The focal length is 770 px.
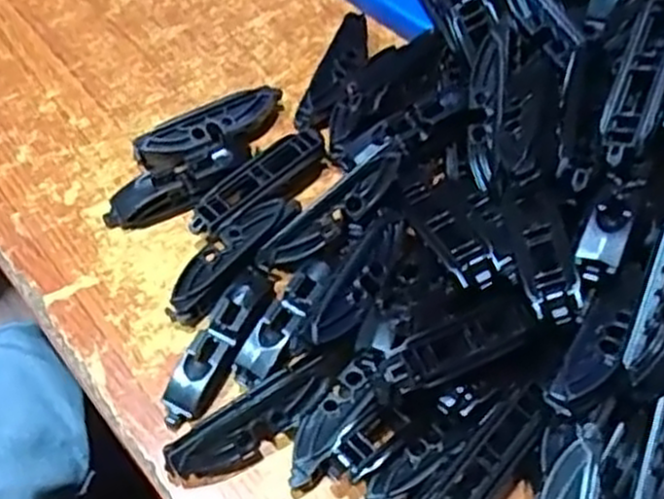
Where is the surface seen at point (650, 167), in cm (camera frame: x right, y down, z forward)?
(12.5, -3.1, 32.6)

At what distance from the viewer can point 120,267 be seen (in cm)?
36.1

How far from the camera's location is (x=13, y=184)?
381mm

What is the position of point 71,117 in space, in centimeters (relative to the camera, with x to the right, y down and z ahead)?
(-13.9, -7.0, 40.6)

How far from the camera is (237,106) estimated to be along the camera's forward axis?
1.300 ft

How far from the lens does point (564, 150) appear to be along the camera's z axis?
1.105 ft

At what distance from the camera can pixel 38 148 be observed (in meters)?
0.40

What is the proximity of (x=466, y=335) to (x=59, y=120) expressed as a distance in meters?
0.25

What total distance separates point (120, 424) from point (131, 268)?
78 mm

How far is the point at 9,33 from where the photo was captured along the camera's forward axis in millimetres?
436

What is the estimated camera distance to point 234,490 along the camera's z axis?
0.31 meters

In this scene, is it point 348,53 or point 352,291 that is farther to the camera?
point 348,53

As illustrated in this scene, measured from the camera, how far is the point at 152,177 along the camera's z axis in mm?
371

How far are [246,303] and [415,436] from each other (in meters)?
0.09

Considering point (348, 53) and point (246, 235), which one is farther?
point (348, 53)

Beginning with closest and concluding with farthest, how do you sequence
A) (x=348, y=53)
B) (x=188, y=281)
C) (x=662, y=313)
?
(x=662, y=313) < (x=188, y=281) < (x=348, y=53)

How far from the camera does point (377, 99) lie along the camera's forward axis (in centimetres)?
38.1

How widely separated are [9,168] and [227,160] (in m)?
0.12

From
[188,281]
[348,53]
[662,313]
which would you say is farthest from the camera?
[348,53]

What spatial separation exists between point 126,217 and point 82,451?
0.26m

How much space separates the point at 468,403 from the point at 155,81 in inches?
9.79

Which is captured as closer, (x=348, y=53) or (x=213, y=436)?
(x=213, y=436)

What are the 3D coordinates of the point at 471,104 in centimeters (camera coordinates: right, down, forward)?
(6.3, -6.6, 37.3)
